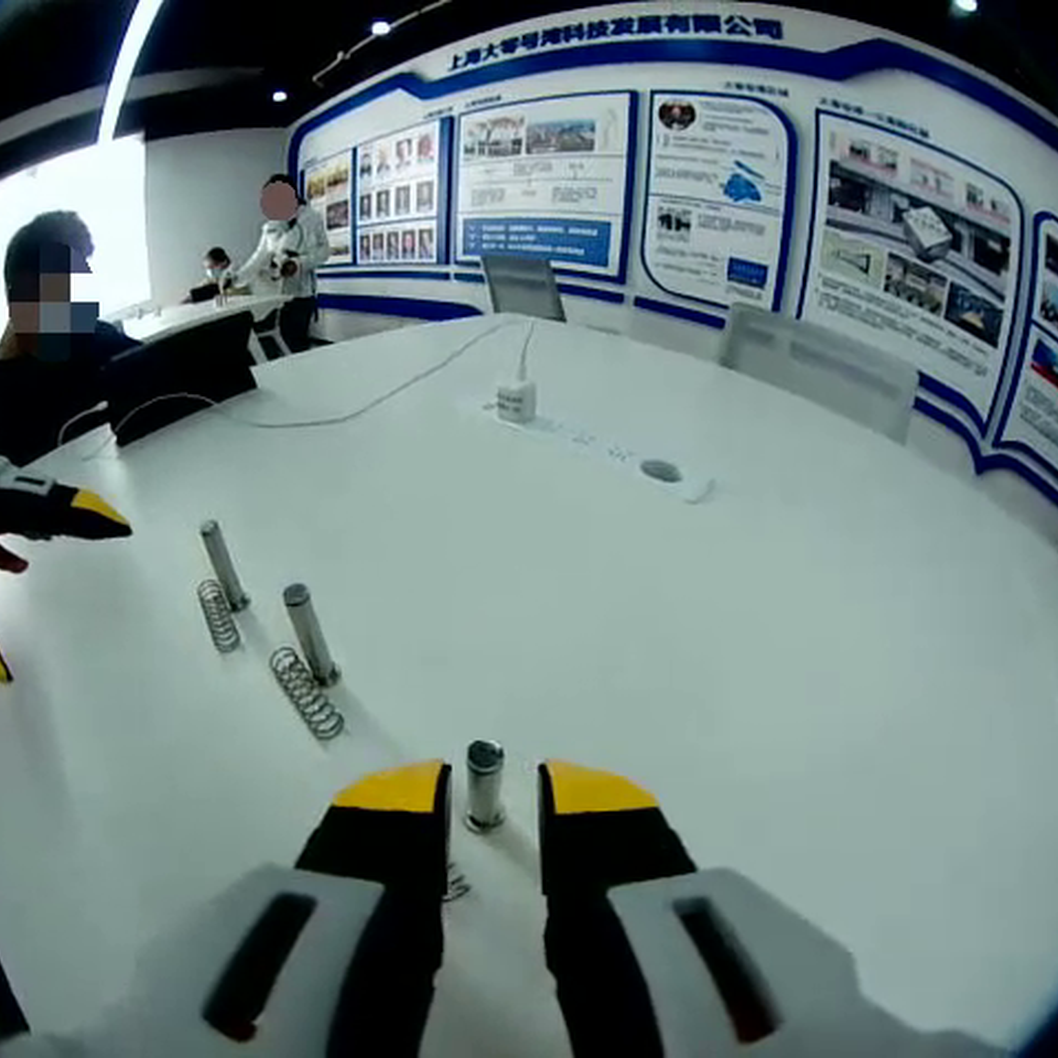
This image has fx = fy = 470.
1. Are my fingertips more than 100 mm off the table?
No
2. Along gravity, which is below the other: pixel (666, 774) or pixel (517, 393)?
pixel (666, 774)
